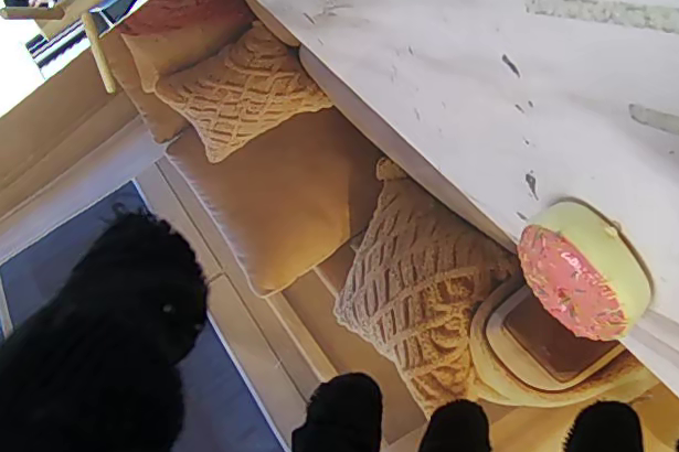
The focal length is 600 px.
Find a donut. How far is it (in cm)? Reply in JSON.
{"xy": [582, 270], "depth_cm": 30.6}
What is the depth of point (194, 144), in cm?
80.3
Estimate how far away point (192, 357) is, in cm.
62.1
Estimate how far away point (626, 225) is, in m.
0.292
